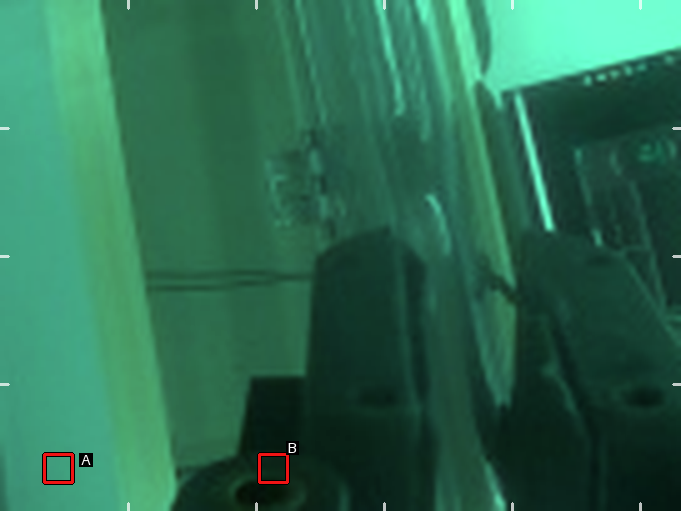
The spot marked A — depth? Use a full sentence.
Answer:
Looking through the camera, the spot marked A is about 31.2 cm away.
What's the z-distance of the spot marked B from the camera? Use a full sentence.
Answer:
The z-distance from the camera to the spot marked B is 7.4 cm.
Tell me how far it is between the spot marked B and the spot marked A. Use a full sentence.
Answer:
The Euclidean distance from the spot marked B to the spot marked A measures 25.4 cm.
